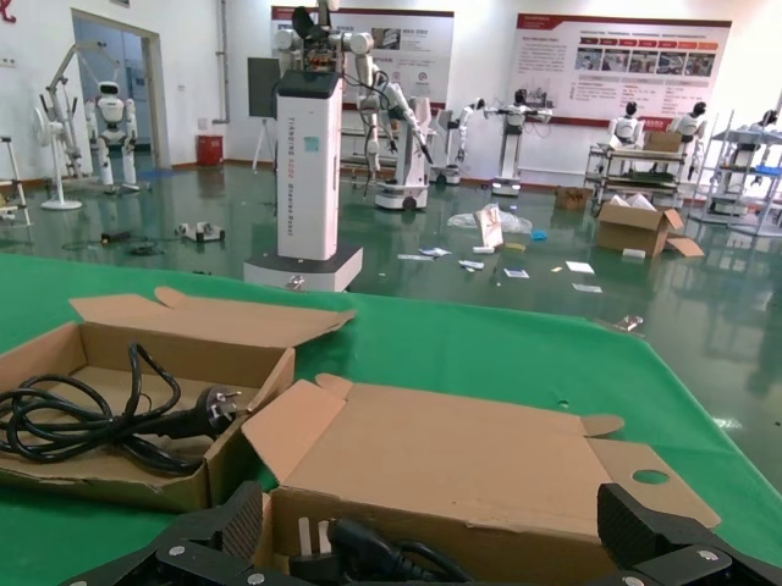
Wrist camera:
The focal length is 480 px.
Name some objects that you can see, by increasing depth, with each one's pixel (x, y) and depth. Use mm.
open brown cardboard box: [507, 492], 327 mm
black power cable: [44, 443], 396 mm
open brown cardboard box: [247, 348], 498 mm
white humanoid robot: [309, 253], 2639 mm
open brown cardboard box: [621, 228], 4514 mm
clear plastic bag: [510, 224], 4875 mm
white standing fan: [47, 132], 5058 mm
white humanoid robot: [409, 186], 5416 mm
white humanoid robot: [119, 115], 5417 mm
white wheeled robot: [423, 120], 5501 mm
white humanoid robot: [692, 126], 5676 mm
white humanoid robot: [627, 131], 5952 mm
red and white poster: [588, 68], 6096 mm
open brown cardboard box: [570, 198], 6180 mm
white humanoid robot: [516, 115], 6355 mm
red and white poster: [413, 48], 6475 mm
white humanoid robot: [450, 175], 6772 mm
red box: [209, 148], 6802 mm

